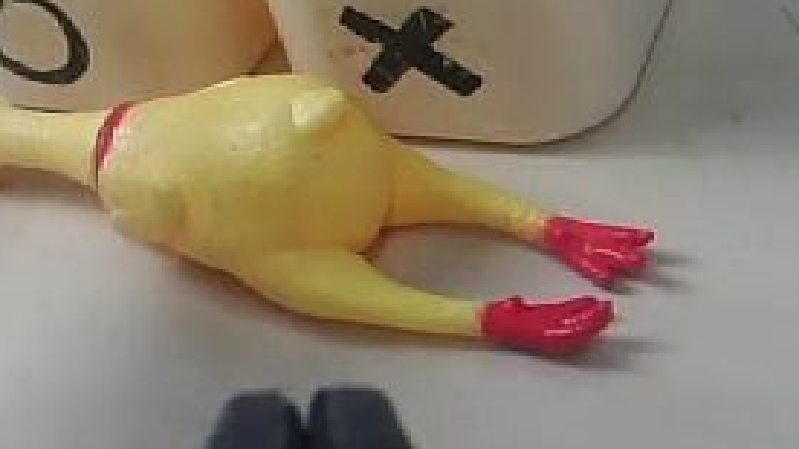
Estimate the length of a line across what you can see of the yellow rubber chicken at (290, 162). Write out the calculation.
True size ≈ 8.5 cm
Opposite edges: (247, 285), (320, 80)
Apparent size = sqrt((320 - 247)^2 + (285 - 80)^2) = 218 px
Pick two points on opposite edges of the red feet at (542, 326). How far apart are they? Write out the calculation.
True size ≈ 4.3 cm
Opposite edges: (485, 329), (606, 324)
Apparent size = sqrt((606 - 485)^2 + (329 - 324)^2) = 121 px
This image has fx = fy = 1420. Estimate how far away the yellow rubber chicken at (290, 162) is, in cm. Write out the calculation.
Depth = focal length * true size / apparent size = 1420 * 8.5 / 218 = 55.4 cm
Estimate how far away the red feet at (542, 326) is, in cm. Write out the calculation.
Depth = focal length * true size / apparent size = 1420 * 4.3 / 121 = 50.5 cm
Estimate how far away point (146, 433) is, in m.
0.526
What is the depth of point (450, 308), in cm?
51.8
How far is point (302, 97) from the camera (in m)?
0.546
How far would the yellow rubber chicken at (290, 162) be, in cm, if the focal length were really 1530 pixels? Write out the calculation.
Depth = focal length * true size / apparent size = 1530 * 8.5 / 218 = 59.7 cm
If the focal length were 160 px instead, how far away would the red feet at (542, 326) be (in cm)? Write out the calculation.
Depth = focal length * true size / apparent size = 160 * 4.3 / 121 = 5.7 cm
